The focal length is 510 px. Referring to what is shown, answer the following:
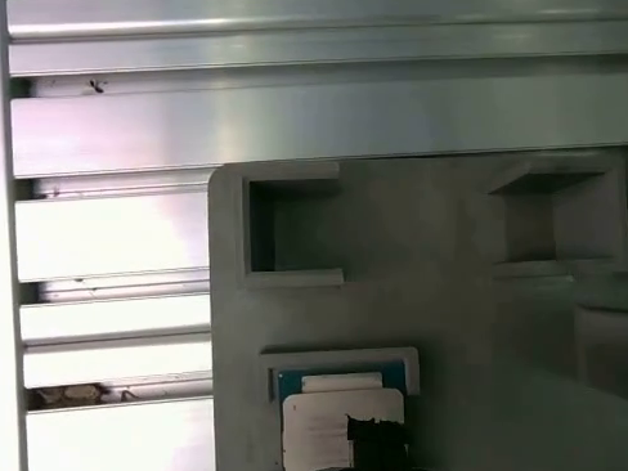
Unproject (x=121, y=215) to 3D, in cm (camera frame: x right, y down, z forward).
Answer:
(-7.4, -0.8, 20.1)

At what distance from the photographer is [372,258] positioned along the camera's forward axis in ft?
0.64

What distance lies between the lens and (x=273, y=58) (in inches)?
8.17

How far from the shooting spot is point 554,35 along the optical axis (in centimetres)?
21.0

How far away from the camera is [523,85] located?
207 millimetres

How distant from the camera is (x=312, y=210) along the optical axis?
19.7 centimetres

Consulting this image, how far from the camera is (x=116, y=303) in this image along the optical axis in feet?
0.66

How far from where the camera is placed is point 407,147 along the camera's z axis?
20.4 centimetres

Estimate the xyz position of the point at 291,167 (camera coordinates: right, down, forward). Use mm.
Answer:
(-7, -21, 161)

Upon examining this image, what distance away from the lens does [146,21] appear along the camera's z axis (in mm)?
208

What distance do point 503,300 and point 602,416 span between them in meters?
0.06

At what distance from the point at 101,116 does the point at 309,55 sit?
0.09 metres

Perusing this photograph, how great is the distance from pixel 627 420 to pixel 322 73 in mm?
185

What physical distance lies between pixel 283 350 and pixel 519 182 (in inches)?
4.13

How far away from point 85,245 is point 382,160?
0.12m

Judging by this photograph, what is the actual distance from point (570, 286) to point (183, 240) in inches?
6.03

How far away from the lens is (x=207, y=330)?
0.20m

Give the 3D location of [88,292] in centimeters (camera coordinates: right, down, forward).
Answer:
(-8.7, 2.2, 20.2)
